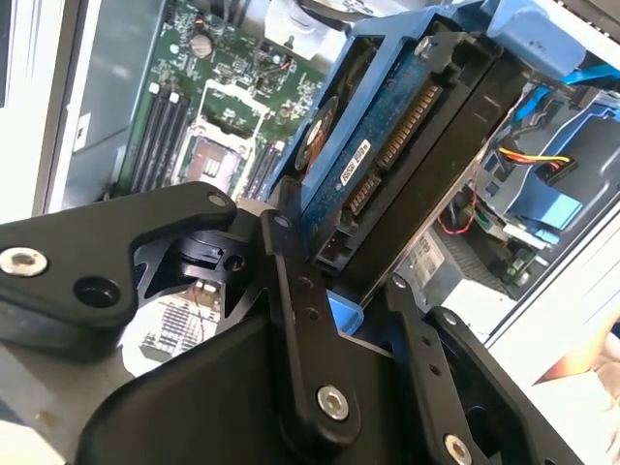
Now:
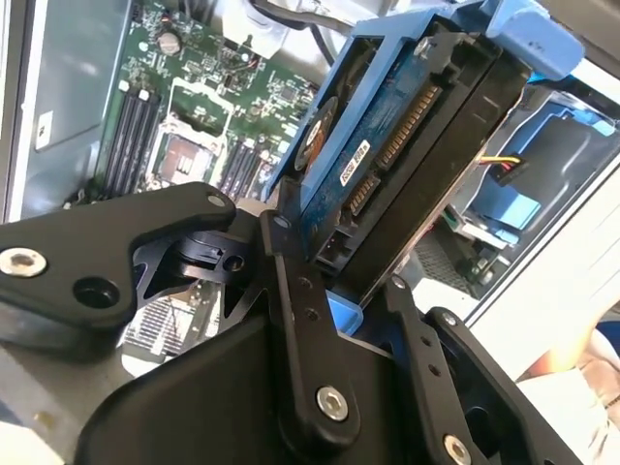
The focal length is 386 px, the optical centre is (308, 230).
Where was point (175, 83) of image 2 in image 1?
[208, 85]
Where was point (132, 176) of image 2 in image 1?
[157, 180]
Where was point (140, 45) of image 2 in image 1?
[171, 47]
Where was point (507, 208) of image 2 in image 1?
[548, 208]
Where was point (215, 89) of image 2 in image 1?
[247, 91]
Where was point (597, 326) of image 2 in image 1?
[612, 329]
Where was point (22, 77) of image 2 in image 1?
[69, 78]
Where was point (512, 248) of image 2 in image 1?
[550, 249]
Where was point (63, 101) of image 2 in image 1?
[101, 102]
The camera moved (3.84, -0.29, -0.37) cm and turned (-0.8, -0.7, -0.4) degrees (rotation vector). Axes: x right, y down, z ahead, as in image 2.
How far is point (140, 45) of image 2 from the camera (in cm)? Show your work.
Match in image 1: (171, 47)
Lens distortion: small
Corrected for the turn = (171, 47) rotated by (0.8, 0.7, 0.4) degrees = (177, 40)
Shift in x = 177 - 140 = 37 px
Pixels from centre = 177 - 308 = -131 px
Depth = (focal length · move right - pixels from centre · move ahead) / shift = (386 · 3.84 - (-131) · (-0.37)) / 37 = (1482.24 - 48.47) / 37 = 1433.77 / 37 = 38.8 cm
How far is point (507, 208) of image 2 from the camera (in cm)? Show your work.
Match in image 1: (548, 208)
Lens distortion: small
Corrected for the turn = (548, 208) rotated by (0.8, 0.7, 0.4) degrees = (555, 204)
Shift in x = 555 - 507 = 48 px
Pixels from centre = 555 - 308 = 247 px
Depth = (focal length · move right - pixels from centre · move ahead) / shift = (386 · 3.84 - 247 · (-0.37)) / 48 = (1482.24 - (-91.39)) / 48 = 1573.63 / 48 = 32.8 cm
